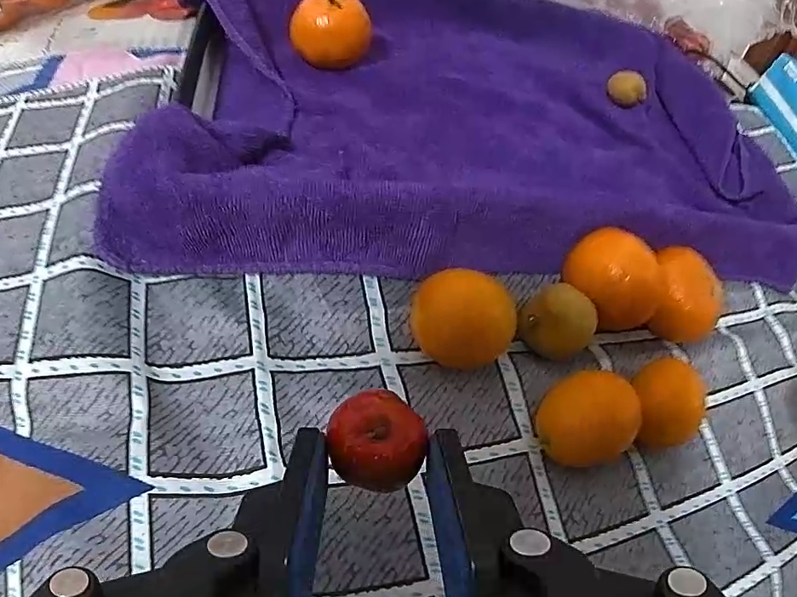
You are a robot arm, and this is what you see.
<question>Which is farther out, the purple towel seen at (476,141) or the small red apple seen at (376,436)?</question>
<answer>The purple towel, it's more distant.</answer>
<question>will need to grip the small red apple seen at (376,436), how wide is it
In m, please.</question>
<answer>0.023 m, roughly.</answer>
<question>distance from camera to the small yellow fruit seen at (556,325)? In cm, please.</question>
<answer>17.6 cm.</answer>
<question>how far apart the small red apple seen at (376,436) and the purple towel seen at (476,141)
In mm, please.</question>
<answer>I'd say 175 mm.</answer>
